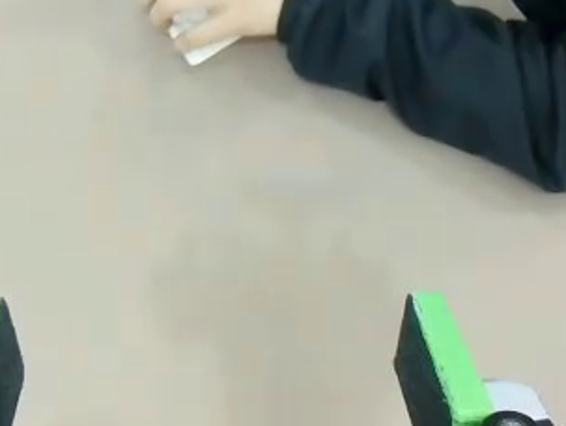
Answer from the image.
Prompt: What's the depth to pixel [81, 228], in m? Format: JSON
Response: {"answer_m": 0.502}

Prompt: Give the depth of pixel [96, 354] relative to the camera. (in m) Format: JSON
Response: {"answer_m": 0.492}

Prompt: Checking: how far is pixel [378, 294] from my camera right now, in m? Format: JSON
Response: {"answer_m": 0.493}

Prompt: Camera-to-pixel [353, 161] range, in m? Format: JSON
Response: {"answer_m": 0.504}

Prompt: Estimate how far pixel [378, 294] lies from pixel [273, 309] in the physical scene. (in m) Format: JSON
Response: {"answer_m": 0.077}

